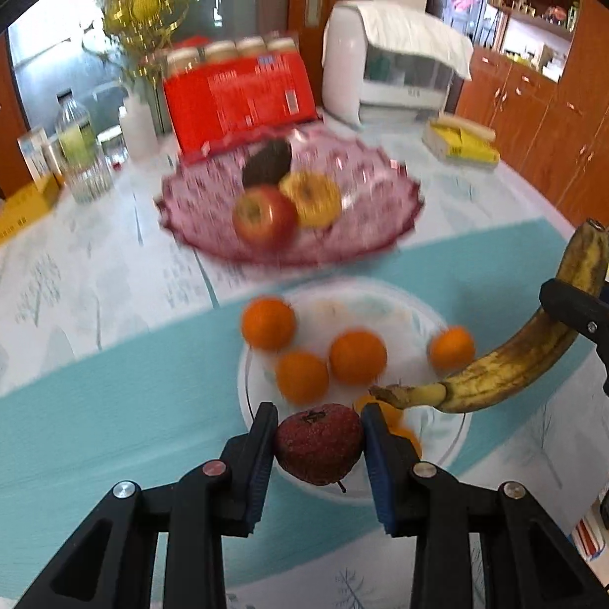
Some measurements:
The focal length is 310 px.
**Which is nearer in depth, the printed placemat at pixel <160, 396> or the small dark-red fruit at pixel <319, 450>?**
The small dark-red fruit.

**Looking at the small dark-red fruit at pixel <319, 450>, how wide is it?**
3.1 centimetres.

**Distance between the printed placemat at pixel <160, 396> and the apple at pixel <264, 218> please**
17.9 centimetres.

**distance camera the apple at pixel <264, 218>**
25.8 centimetres.

